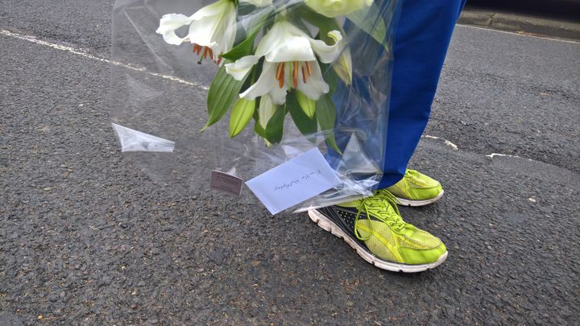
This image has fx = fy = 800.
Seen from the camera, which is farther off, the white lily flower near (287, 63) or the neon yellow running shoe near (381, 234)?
neon yellow running shoe

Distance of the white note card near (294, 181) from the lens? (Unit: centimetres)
132

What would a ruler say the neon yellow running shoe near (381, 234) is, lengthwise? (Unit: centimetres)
29

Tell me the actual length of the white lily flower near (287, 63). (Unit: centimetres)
17

